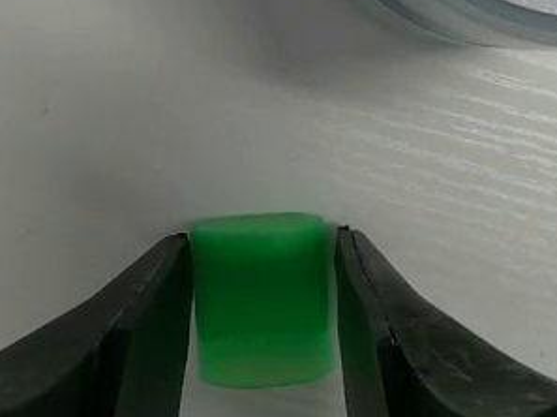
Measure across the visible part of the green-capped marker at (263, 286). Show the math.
True span: about 3.5 cm
Edge pixels: (259, 215), (269, 385)
Span in pixels = sqrt((269 - 259)^2 + (385 - 215)^2) = 170 px
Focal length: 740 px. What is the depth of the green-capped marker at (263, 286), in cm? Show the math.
Distance = focal length * true span / span in pixels = 740 * 3.5 / 170 = 15.2 cm
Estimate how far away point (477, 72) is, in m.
0.144
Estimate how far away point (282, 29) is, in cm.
14.4
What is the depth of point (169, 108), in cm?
14.7
